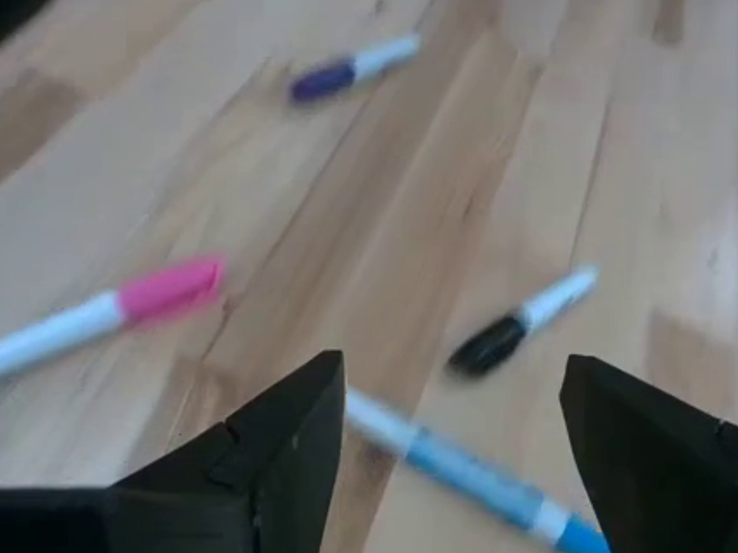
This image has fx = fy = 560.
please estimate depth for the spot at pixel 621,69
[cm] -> 35.1 centimetres
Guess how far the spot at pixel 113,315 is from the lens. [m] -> 0.196 metres
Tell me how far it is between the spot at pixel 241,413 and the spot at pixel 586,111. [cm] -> 30.4 centimetres
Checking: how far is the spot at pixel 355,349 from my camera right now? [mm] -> 213 millimetres
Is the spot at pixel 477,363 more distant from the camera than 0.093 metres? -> Yes
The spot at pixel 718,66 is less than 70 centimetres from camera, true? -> Yes
